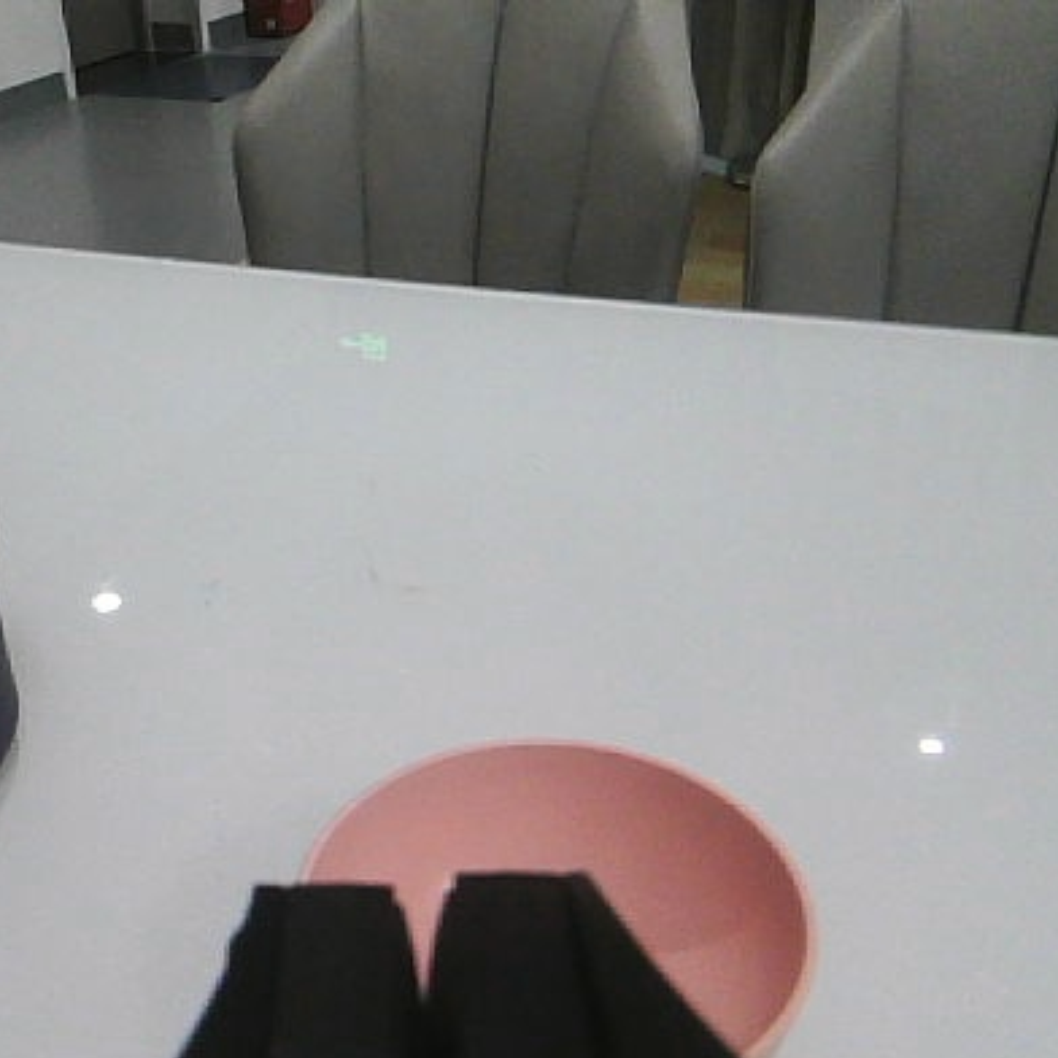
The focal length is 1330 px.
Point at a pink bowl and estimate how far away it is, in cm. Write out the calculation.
Position in the image: (697, 878)
Endpoints: (343, 812), (815, 941)
Size in the image = sqrt((815 - 343)^2 + (941 - 812)^2) = 489 px
Actual size ≈ 13.1 cm
Depth = focal length * actual size / size in the image = 1330 * 13.1 / 489 = 35.6 cm
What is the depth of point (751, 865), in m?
0.369
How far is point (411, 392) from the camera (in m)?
0.783
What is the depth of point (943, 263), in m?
1.202
